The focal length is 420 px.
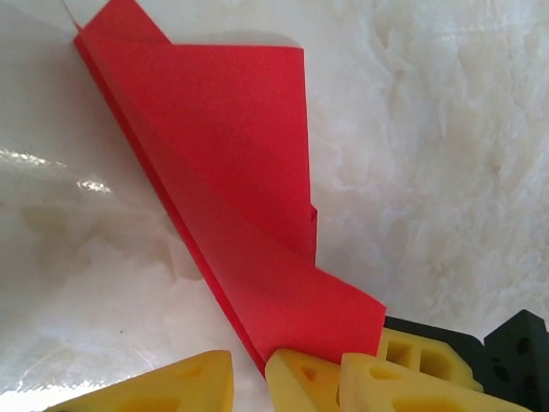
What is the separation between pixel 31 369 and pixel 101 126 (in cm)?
6.5

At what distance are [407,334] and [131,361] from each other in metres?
0.085

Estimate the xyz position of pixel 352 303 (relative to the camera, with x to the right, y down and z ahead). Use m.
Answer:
(0.022, 0.028, 0.116)

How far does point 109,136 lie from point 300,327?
0.075 metres

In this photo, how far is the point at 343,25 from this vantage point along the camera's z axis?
6.16 inches

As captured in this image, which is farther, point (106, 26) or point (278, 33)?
point (278, 33)

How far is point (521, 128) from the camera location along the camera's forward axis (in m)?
0.290

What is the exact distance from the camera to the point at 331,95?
0.159 meters

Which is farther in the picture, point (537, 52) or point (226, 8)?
point (537, 52)

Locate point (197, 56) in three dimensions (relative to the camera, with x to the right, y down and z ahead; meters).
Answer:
(-0.022, -0.042, 0.119)

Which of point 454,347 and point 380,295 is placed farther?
point 380,295

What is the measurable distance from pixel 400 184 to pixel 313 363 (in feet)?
0.364

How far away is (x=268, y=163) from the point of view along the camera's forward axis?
0.467 feet

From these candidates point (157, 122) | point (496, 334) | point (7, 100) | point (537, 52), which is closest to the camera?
point (7, 100)

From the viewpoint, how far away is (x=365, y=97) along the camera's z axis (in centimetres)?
17.2

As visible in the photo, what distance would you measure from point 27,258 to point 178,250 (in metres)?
0.041

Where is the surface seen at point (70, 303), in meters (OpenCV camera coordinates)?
(-0.054, 0.026, 0.110)

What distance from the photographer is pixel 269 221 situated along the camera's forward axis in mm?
147

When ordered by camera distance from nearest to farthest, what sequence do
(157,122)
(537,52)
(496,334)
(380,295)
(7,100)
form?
(7,100) → (157,122) → (496,334) → (380,295) → (537,52)

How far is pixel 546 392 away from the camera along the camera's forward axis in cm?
11.3

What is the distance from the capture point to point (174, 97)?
0.383 ft

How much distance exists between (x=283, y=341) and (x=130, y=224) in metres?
0.057

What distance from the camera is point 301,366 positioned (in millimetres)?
118
